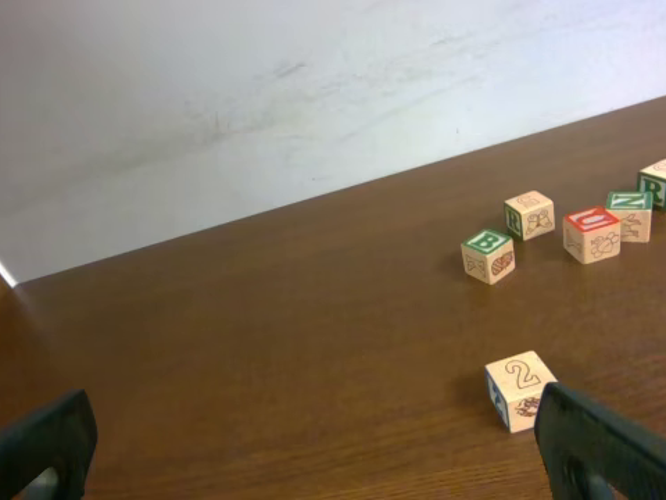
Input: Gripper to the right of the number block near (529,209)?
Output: No
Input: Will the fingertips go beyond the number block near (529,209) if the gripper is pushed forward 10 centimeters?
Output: No
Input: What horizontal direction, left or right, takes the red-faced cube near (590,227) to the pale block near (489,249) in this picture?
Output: Left
